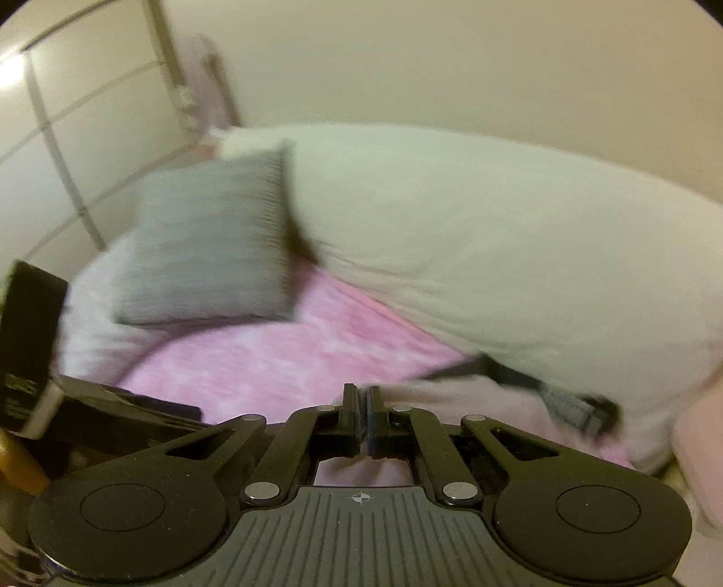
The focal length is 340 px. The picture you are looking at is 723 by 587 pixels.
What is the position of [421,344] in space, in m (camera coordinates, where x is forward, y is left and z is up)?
(0.491, -0.086, -0.052)

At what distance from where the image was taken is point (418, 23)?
1.312 feet

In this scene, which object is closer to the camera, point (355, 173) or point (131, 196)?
point (355, 173)

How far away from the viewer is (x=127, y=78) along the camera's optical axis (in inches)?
46.95

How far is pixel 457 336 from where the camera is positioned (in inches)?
16.83

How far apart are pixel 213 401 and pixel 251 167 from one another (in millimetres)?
470

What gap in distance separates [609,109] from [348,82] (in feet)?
1.730

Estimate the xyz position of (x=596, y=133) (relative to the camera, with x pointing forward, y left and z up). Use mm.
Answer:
(311, -300, 226)

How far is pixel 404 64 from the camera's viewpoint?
1.568 feet

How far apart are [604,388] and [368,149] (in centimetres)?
46.9

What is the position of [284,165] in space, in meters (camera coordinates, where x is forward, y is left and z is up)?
(0.674, 0.172, 0.314)

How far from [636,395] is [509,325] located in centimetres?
16.6

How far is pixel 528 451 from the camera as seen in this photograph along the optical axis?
0.071 meters

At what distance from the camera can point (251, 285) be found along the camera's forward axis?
23.99 inches

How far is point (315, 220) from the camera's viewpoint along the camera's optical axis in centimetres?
64.0

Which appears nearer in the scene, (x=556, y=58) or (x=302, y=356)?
(x=556, y=58)

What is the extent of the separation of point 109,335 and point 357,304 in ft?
1.847

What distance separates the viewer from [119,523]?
0.122 feet

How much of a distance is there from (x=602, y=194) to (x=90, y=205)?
87.61 inches

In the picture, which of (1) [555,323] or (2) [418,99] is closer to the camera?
(1) [555,323]

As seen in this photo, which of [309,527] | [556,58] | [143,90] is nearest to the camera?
[309,527]

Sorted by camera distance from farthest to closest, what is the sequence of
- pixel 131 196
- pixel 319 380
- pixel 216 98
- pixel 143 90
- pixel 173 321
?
pixel 131 196 → pixel 143 90 → pixel 216 98 → pixel 173 321 → pixel 319 380

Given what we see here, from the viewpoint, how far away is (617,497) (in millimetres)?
44
